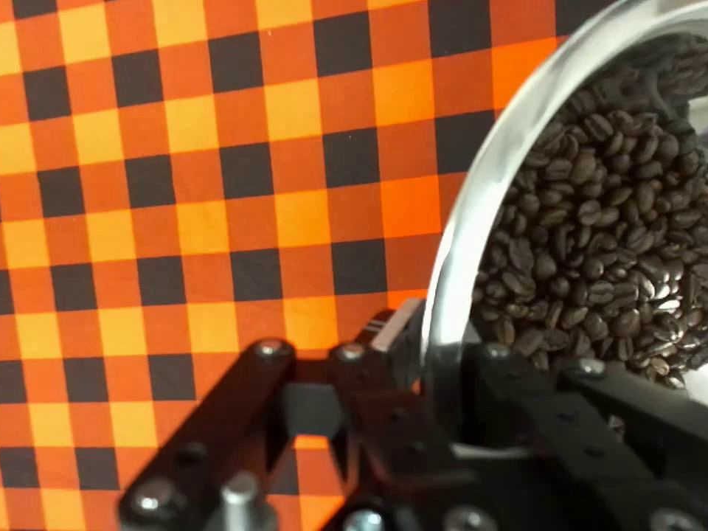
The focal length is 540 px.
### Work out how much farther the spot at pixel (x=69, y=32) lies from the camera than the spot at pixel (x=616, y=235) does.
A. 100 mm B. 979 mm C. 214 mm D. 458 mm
C. 214 mm

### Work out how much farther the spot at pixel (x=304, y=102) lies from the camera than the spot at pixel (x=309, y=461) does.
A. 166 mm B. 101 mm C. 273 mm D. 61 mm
C. 273 mm

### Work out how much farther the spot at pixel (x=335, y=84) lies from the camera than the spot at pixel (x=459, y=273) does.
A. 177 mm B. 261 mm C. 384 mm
B. 261 mm

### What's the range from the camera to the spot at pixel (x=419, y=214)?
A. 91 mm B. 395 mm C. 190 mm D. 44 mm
B. 395 mm

